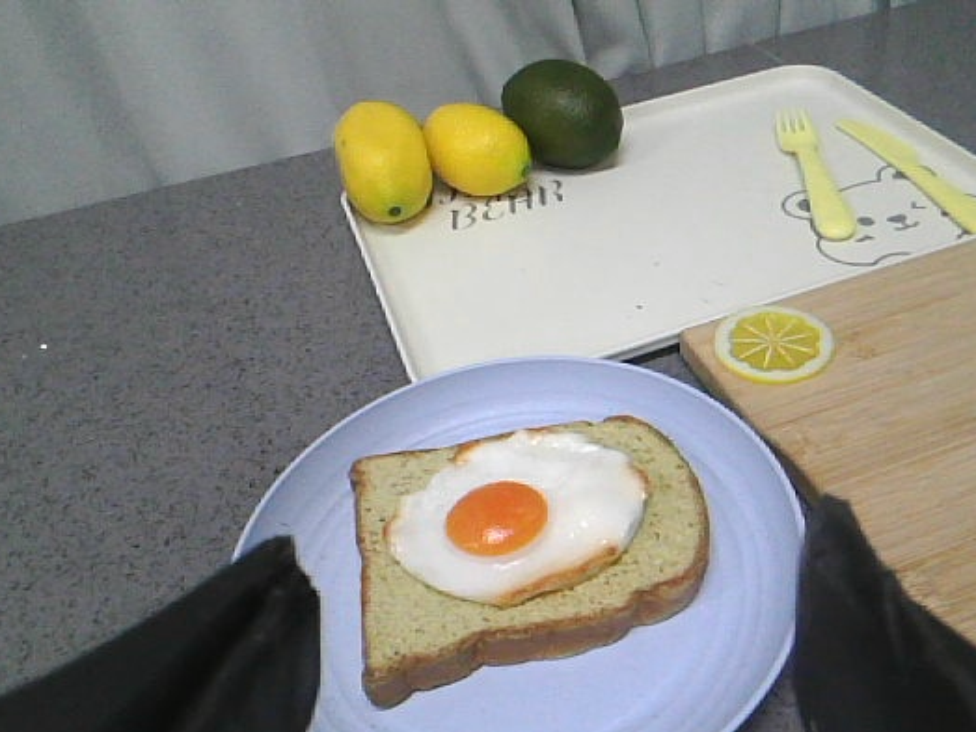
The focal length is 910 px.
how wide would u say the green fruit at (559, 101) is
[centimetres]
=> 6.4 centimetres
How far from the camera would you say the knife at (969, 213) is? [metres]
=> 0.537 metres
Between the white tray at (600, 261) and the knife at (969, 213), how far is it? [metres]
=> 0.217 metres
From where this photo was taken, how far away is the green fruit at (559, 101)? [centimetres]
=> 59.8 centimetres
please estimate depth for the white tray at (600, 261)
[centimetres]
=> 55.0 centimetres
